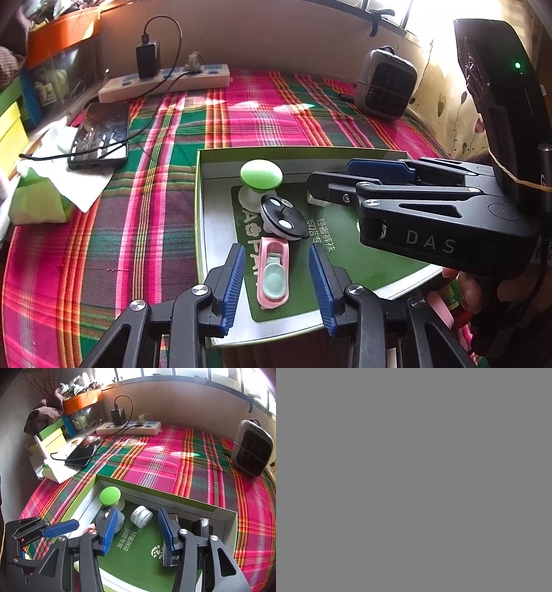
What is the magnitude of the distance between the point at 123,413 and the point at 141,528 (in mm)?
389

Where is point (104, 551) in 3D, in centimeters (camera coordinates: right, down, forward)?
(-2.4, 5.0, 6.1)

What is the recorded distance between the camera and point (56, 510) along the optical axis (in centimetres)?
18.7

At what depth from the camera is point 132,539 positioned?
13.7 cm

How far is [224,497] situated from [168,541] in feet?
0.539

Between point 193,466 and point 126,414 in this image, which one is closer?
point 193,466

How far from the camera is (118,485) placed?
0.582 feet

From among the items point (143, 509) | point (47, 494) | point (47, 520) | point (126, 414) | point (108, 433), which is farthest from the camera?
point (126, 414)

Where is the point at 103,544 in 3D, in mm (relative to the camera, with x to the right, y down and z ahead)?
(-26, 47, 66)

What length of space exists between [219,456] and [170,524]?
267 millimetres

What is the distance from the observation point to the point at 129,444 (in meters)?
0.305

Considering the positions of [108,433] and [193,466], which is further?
[108,433]

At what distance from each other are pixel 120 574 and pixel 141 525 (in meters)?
0.078

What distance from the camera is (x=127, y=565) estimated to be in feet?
0.364

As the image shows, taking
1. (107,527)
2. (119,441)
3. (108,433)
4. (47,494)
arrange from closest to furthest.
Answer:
(107,527) < (47,494) < (119,441) < (108,433)

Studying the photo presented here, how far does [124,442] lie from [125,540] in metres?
0.279

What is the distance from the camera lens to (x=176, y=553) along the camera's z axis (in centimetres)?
6.2

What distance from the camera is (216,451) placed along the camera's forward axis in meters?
0.248

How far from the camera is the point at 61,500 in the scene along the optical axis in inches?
8.00

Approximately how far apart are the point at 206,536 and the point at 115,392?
2.070ft

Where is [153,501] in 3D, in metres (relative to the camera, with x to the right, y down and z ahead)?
(0.023, 0.033, 0.161)

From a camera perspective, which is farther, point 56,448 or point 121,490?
point 56,448

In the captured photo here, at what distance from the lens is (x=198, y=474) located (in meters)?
0.199
